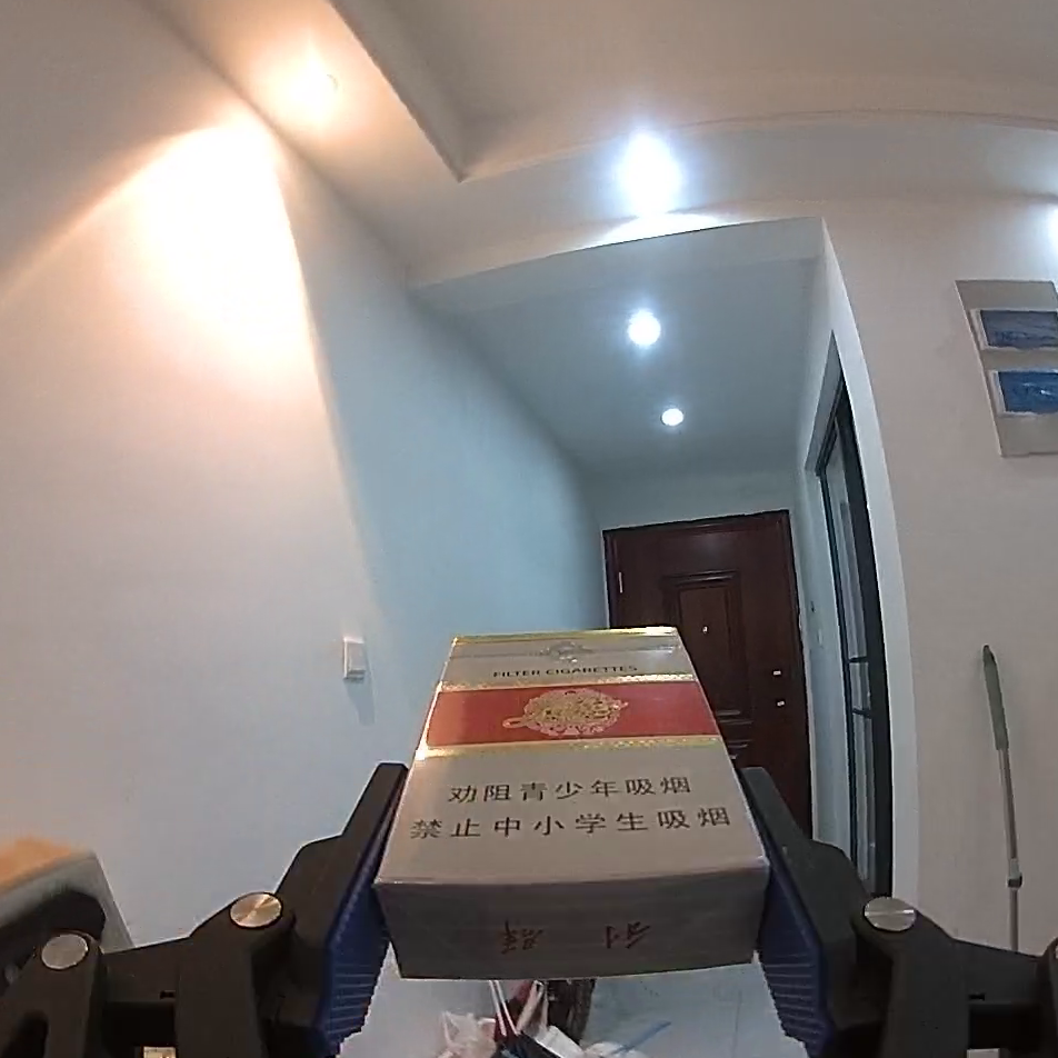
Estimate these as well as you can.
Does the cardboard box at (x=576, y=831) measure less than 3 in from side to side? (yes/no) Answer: Yes.
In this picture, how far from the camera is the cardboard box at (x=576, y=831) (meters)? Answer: About 0.09 m.
